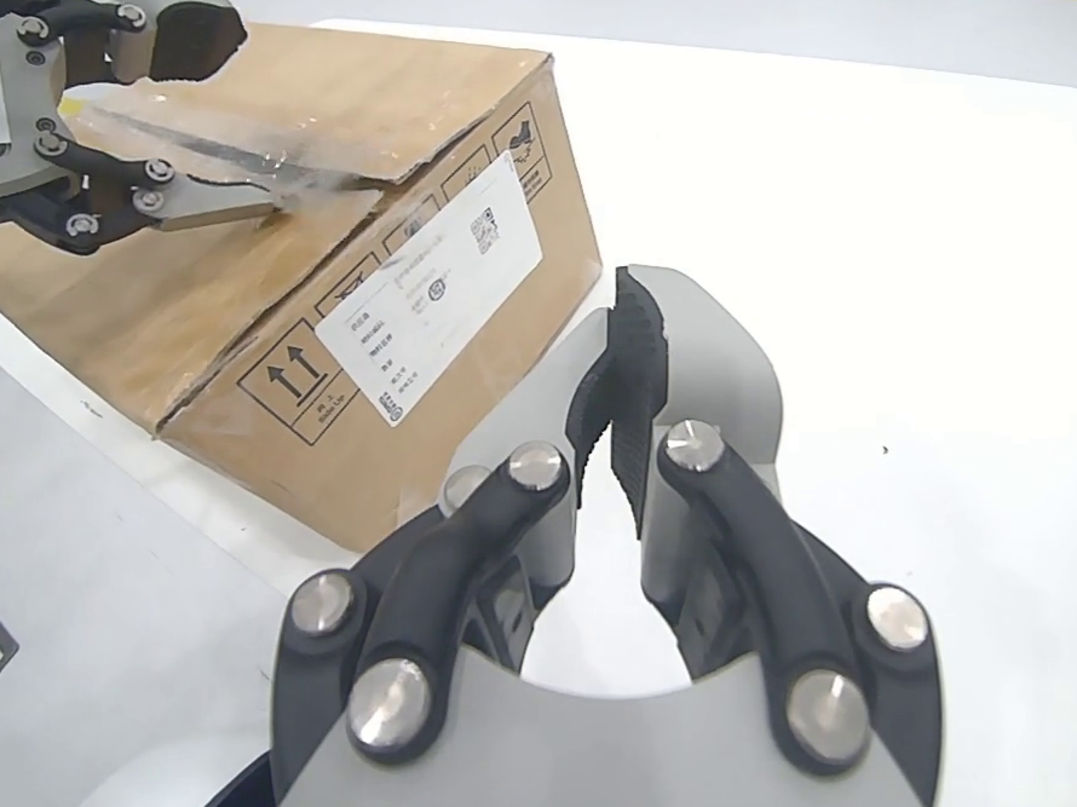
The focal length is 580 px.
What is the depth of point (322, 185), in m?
0.251
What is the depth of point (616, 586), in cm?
28.9
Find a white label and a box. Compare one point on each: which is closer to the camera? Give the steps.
White label: at (431, 297), depth ≈ 27.9 cm
Box: at (200, 333), depth ≈ 21.1 cm
Compare the depths: 21.1 < 27.9
Closer: box
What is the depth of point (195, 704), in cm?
85.4
